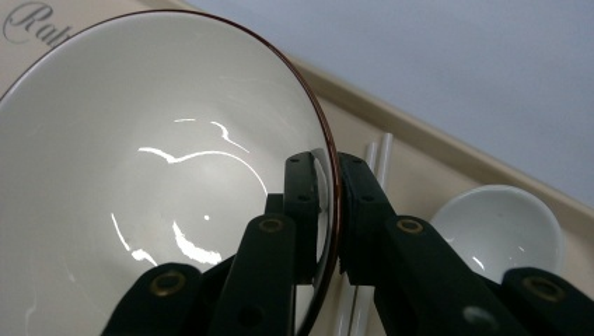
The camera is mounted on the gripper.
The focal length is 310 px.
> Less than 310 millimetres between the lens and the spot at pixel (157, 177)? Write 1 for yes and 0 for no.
1
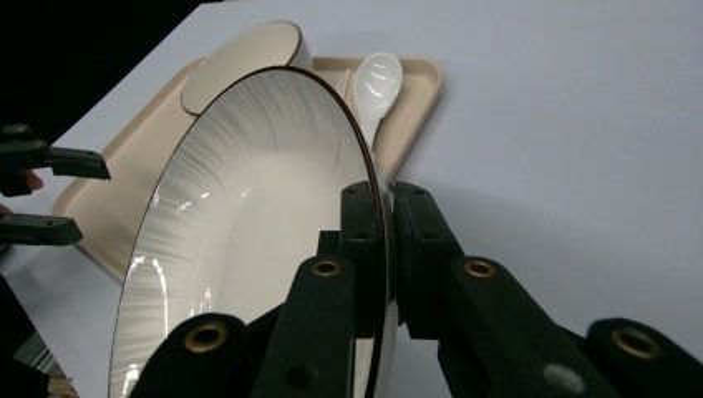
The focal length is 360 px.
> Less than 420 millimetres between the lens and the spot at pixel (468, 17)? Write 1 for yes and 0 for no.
1
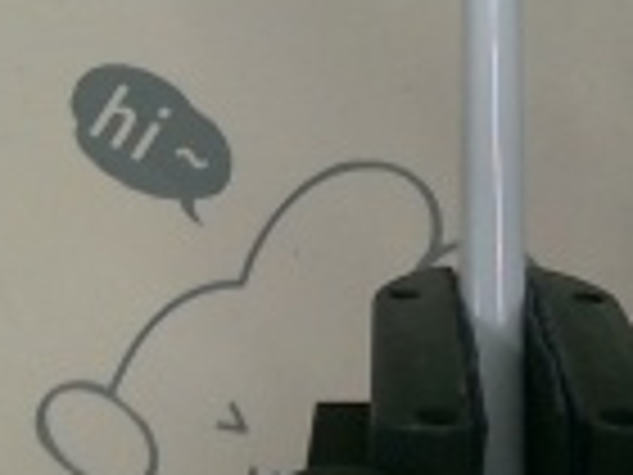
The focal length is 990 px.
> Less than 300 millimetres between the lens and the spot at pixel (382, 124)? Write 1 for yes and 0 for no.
1
